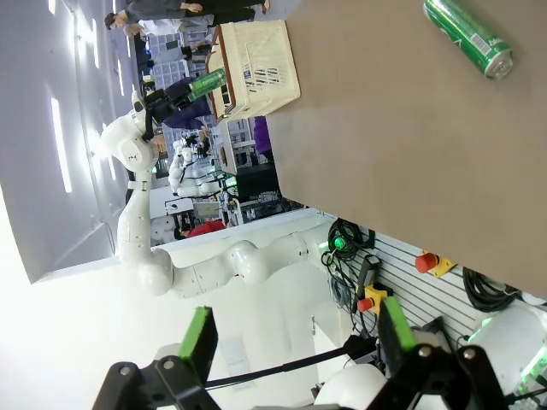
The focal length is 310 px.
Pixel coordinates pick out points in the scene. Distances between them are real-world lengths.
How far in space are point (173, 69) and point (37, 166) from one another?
19.039 ft

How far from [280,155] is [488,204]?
86.8 centimetres

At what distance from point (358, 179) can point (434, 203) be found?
23.6 centimetres

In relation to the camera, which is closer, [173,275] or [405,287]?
[405,287]

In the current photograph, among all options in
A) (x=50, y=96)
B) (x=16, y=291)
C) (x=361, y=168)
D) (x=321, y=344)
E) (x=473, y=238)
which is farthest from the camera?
(x=50, y=96)

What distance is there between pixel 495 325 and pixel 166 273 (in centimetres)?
93.4

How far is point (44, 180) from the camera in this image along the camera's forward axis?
88.80 inches

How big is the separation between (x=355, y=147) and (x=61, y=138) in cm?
326.9

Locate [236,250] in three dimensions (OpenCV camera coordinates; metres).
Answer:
(-0.126, 0.132, 1.045)

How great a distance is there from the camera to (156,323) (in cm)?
198.4

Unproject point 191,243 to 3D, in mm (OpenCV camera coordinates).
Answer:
(-559, 215, 2042)

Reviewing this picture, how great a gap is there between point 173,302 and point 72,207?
1862 millimetres

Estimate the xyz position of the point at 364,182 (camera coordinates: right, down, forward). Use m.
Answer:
(0.205, -0.067, 0.671)

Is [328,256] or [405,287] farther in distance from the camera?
[328,256]

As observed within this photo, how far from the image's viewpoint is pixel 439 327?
0.644 metres

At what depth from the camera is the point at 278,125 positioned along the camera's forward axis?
1.105 m

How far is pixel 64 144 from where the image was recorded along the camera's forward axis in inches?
112.36

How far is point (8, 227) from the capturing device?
5.128 feet

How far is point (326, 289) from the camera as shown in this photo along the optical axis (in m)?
2.315

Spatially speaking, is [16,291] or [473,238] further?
[16,291]

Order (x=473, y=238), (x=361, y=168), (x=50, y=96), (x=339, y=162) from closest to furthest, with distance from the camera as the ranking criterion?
(x=473, y=238) < (x=361, y=168) < (x=339, y=162) < (x=50, y=96)

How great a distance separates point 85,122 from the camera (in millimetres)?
3617

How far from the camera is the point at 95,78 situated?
4171mm
